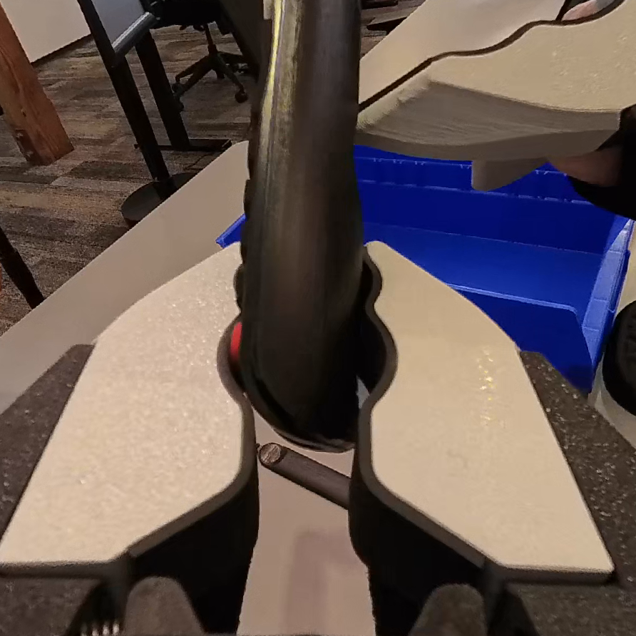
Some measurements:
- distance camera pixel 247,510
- About 7.6 cm
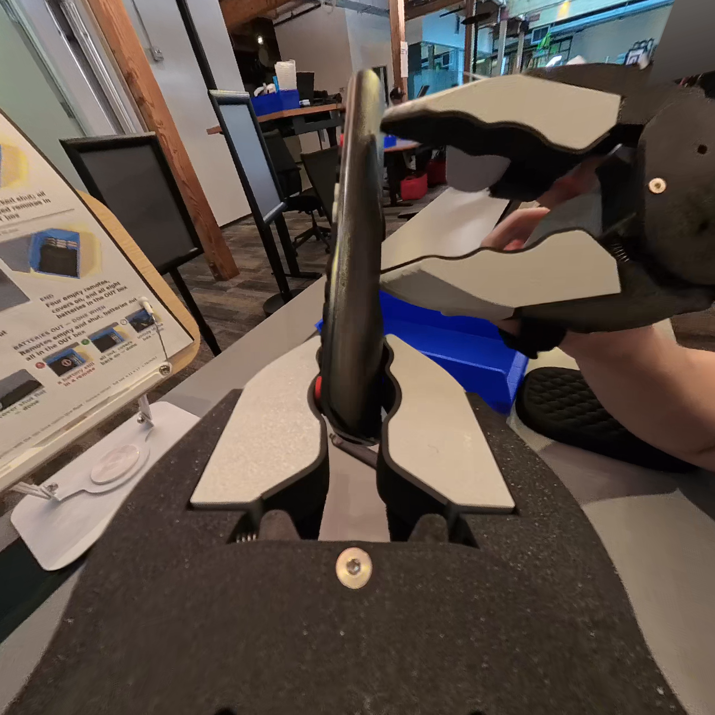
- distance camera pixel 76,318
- About 32.6 cm
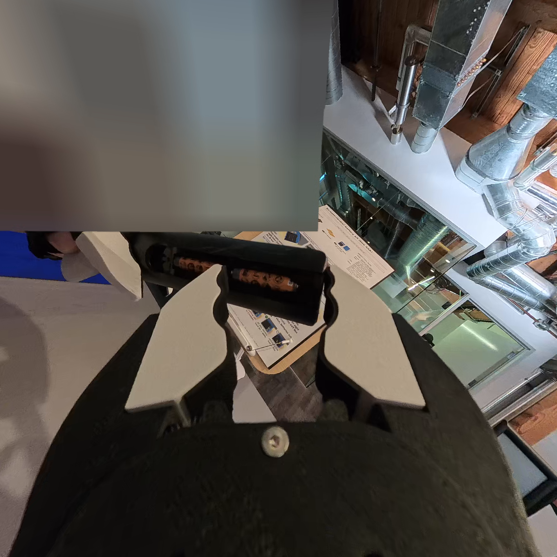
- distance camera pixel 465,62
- About 161.2 cm
